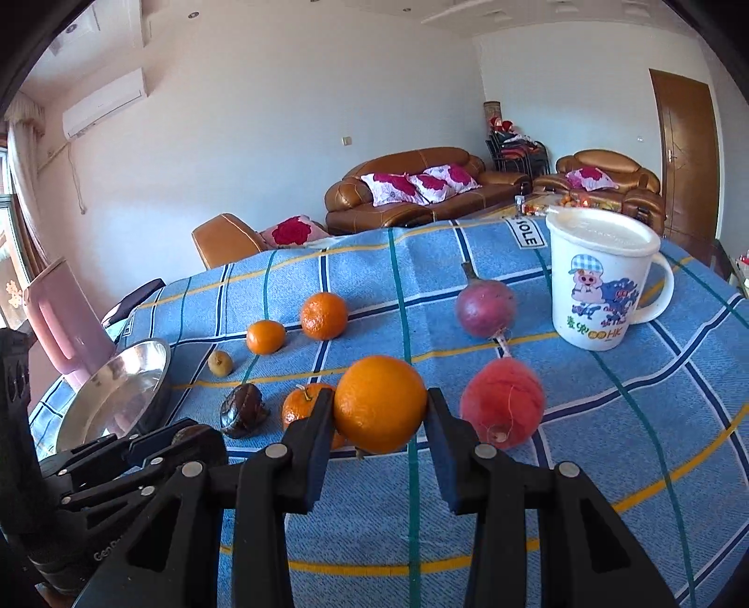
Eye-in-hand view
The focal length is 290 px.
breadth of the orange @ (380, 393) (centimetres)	3.6
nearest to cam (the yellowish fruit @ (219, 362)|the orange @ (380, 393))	orange
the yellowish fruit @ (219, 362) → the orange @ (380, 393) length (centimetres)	22.1
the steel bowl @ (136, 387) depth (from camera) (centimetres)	27.5
